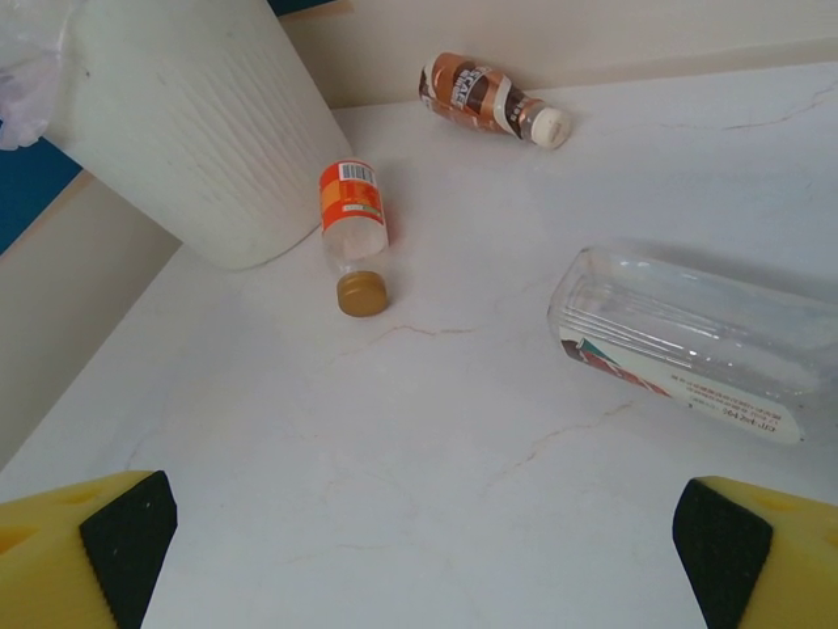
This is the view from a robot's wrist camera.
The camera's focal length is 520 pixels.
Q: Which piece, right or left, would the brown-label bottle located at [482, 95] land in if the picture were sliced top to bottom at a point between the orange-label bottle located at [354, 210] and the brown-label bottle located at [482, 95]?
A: right
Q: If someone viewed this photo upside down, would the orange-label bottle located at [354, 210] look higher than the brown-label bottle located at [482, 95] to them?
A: yes
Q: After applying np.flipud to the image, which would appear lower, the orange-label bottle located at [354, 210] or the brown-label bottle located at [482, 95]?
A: the brown-label bottle
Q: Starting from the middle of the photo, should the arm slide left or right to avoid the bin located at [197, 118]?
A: right
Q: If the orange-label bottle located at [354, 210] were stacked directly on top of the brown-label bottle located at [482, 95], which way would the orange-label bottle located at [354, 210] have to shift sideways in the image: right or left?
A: right
